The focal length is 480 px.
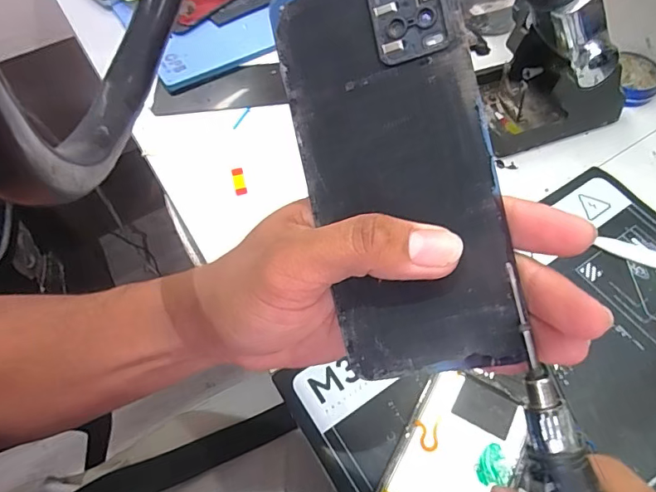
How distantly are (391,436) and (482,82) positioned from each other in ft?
1.182

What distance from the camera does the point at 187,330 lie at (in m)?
0.222

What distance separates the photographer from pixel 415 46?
0.570 feet

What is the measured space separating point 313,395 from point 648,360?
238 mm

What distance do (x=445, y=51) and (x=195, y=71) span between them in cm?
41.5

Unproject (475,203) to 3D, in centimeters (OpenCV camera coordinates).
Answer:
(5.4, -1.5, 17.0)

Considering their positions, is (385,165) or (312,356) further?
(312,356)

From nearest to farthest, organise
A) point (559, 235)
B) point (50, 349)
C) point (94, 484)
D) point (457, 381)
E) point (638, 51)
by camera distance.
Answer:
point (559, 235) < point (50, 349) < point (457, 381) < point (94, 484) < point (638, 51)

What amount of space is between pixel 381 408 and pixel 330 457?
4.5 cm

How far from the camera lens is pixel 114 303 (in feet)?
0.827

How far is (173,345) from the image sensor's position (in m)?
0.235

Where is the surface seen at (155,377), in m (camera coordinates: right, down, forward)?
(-0.090, 0.069, 0.261)

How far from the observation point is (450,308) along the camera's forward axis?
0.583 ft

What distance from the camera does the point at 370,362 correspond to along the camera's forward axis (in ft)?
0.628

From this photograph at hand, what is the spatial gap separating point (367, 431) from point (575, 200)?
0.862ft

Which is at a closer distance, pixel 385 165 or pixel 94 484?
pixel 385 165

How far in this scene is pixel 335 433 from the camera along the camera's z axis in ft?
1.034

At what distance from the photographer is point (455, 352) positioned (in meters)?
0.179

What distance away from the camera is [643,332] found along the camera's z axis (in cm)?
33.1

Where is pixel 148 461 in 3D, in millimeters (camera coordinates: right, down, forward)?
(-162, 196, 454)

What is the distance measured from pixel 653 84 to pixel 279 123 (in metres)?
0.389

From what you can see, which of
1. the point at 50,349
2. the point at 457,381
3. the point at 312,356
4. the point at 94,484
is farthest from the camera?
the point at 94,484

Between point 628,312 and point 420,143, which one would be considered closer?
point 420,143
